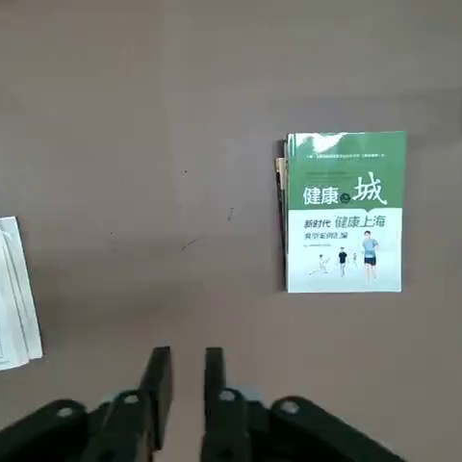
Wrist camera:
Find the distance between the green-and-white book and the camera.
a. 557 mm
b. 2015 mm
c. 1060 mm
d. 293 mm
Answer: a
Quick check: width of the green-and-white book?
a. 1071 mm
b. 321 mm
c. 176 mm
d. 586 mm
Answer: c
